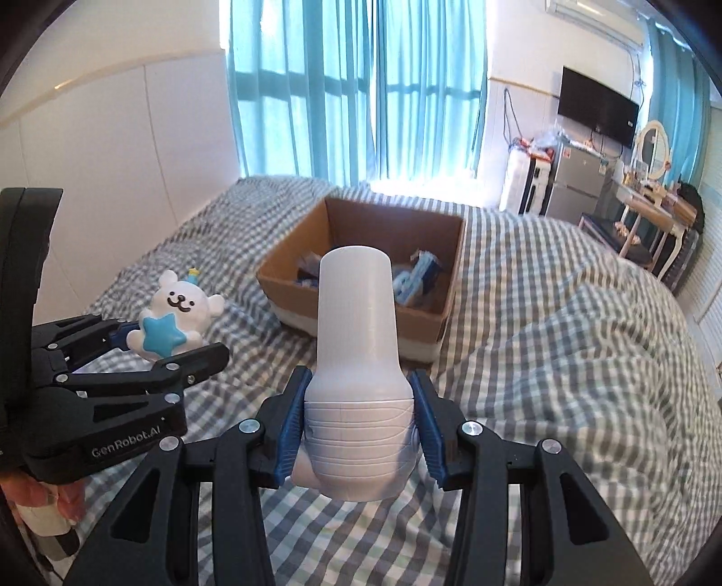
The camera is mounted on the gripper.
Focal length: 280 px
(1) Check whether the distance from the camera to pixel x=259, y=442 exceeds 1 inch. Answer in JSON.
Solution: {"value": true}
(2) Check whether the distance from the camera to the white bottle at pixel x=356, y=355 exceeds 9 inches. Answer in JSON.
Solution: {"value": false}
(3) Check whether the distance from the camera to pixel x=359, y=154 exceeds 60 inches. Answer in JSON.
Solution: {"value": true}
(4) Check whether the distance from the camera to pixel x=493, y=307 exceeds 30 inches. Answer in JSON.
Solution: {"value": false}
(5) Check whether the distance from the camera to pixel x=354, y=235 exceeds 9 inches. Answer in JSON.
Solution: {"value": true}
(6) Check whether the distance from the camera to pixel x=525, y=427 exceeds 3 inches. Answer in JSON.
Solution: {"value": true}
